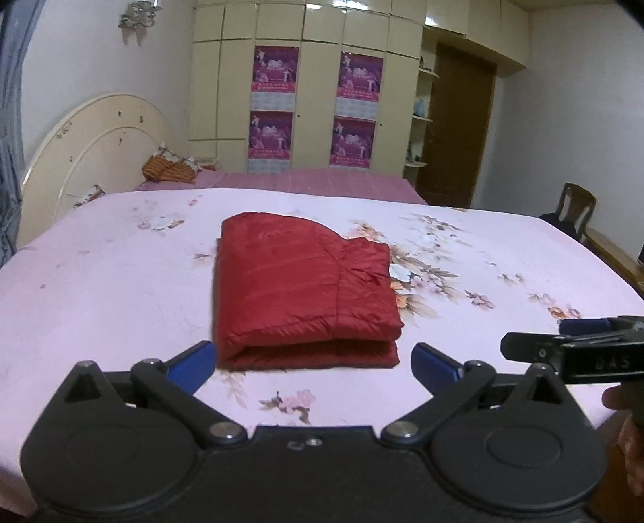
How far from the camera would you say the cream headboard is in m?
1.093 m
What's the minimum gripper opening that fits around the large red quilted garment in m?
0.231 m
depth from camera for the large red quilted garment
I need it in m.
0.328 m
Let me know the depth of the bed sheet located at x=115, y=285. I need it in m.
0.392 m
